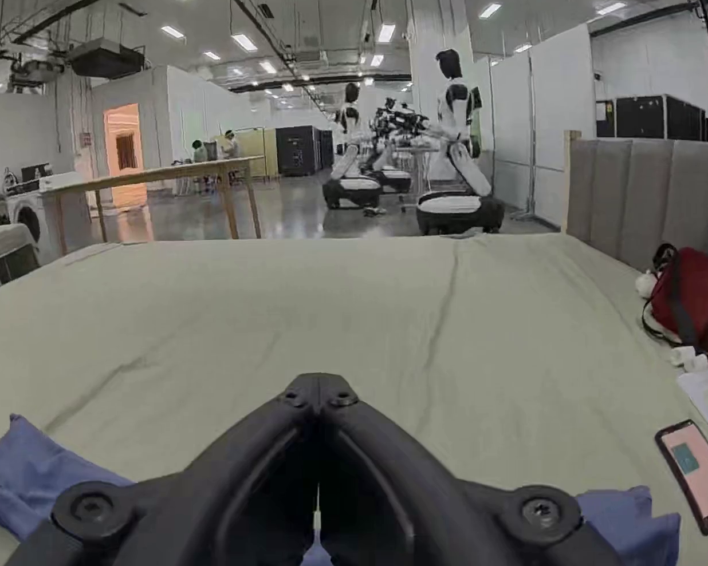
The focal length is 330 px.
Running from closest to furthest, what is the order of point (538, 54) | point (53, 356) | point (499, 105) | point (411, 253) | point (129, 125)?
point (53, 356)
point (411, 253)
point (538, 54)
point (499, 105)
point (129, 125)

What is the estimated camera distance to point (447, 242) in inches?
40.36

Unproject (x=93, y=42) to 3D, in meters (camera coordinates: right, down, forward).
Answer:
(-4.907, -4.437, 3.559)

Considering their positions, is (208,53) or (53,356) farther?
(208,53)

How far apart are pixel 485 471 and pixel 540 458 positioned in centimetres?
6.6

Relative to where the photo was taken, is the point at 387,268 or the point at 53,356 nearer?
the point at 53,356

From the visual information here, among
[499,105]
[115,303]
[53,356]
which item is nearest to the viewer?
[53,356]

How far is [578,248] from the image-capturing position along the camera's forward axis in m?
0.875

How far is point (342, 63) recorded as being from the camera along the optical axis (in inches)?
288.55

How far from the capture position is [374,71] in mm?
7239

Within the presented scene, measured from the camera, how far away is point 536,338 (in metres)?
0.496

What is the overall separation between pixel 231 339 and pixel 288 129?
782.4cm

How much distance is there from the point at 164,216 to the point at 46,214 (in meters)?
3.111

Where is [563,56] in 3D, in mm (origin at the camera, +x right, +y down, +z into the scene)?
(1863, -1820, 1942)

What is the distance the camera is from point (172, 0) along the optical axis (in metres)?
4.746

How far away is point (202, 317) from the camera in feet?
1.950

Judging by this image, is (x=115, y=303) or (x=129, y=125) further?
(x=129, y=125)

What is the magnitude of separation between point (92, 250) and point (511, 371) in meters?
1.485

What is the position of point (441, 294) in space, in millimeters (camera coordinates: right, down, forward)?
(185, 27, 677)

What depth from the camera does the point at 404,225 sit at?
3.132 m

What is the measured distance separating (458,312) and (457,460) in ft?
1.096

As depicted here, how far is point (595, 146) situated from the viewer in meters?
0.799

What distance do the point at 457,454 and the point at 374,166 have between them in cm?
501.2
